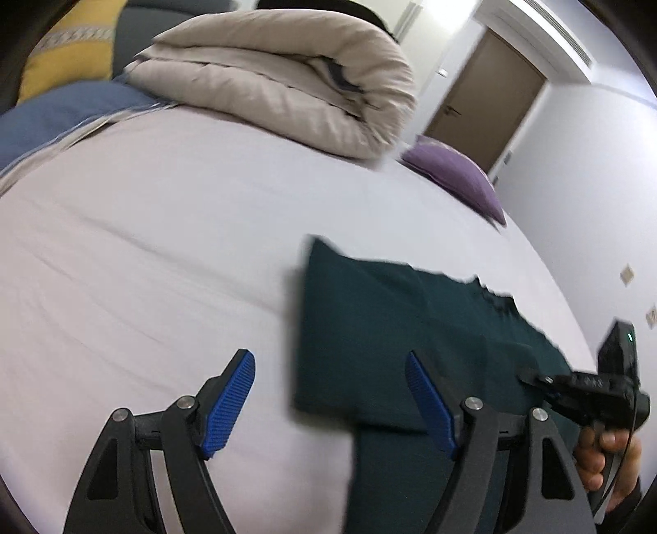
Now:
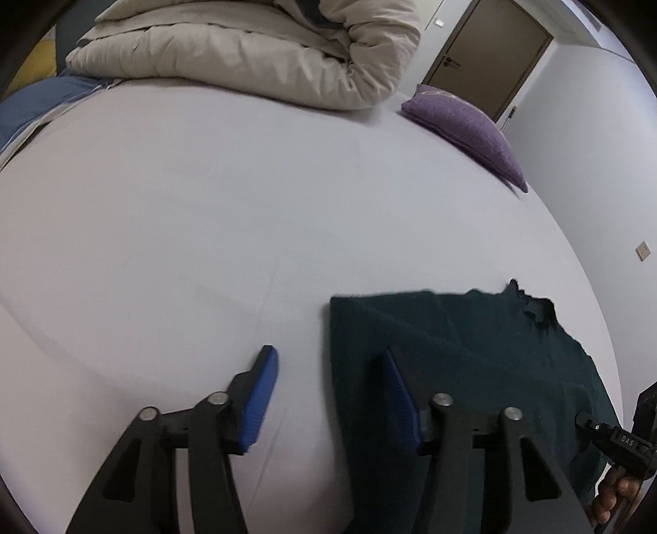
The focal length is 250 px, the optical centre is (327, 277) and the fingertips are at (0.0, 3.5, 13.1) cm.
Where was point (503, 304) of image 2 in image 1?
[465, 289]
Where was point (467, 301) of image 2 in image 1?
[434, 280]
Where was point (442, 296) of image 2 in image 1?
[417, 272]
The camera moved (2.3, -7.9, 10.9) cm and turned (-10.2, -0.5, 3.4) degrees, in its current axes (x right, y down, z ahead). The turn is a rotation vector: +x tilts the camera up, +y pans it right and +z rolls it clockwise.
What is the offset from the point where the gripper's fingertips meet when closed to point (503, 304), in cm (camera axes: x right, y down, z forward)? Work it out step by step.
Same point in image 1: (465, 289)
Lens distortion: too large to triangulate
Depth by eye ≈ 20.0 cm
Right of the camera ≈ 17.2 cm
Down from the camera ≈ 2.7 cm
Offset = (right, down, depth) - fingertips = (17.2, 2.7, 20.0) - (0.0, 3.5, 13.1) = (17.2, -0.8, 6.9) cm
Between the fingers? no
